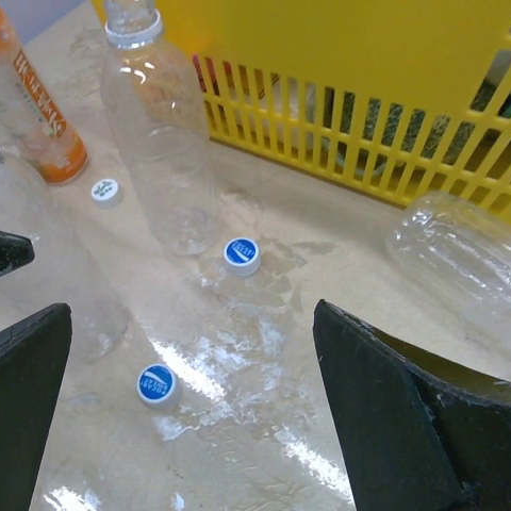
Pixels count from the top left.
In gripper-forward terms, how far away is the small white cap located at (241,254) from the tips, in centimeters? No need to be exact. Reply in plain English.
The gripper's remaining advance to be level with the small white cap located at (241,254) is 15 cm.
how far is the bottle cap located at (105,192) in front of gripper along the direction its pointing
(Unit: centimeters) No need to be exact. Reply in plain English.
Along where the gripper points, the separation between its tips and the bottle cap located at (105,192) is 24 cm.
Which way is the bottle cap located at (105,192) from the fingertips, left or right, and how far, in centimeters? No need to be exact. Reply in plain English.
Lining my fingers up with the bottle cap located at (105,192) takes a sideways move of 9 cm left.
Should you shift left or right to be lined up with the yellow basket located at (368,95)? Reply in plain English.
With respect to the fingers, the yellow basket located at (368,95) is located on the right.
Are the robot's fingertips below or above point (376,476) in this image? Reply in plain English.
In the image, the robot's fingertips are above point (376,476).
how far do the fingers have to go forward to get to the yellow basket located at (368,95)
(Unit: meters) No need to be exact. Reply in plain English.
The yellow basket located at (368,95) lies ahead of the gripper tips, along the gripper axis, by 0.19 m.
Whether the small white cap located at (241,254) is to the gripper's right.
yes
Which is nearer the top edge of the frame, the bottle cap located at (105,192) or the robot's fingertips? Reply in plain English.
The bottle cap located at (105,192) is closer to the top edge than the robot's fingertips.
